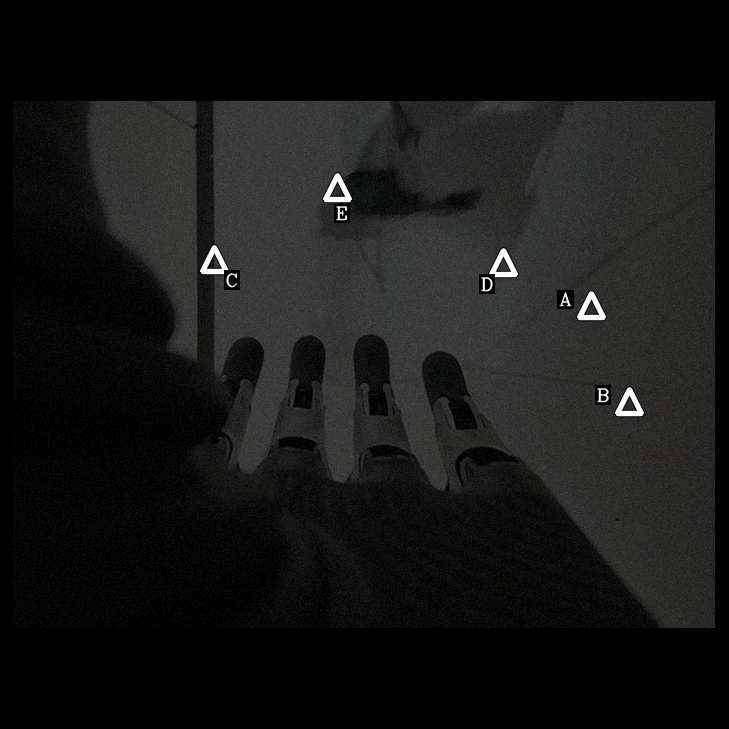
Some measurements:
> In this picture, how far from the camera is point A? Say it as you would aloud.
twenty inches
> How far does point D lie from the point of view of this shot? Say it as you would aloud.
twenty inches
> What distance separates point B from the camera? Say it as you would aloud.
twenty-one inches
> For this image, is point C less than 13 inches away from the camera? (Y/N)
N
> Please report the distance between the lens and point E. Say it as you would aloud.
twenty inches
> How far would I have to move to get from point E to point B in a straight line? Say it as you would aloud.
eighteen inches
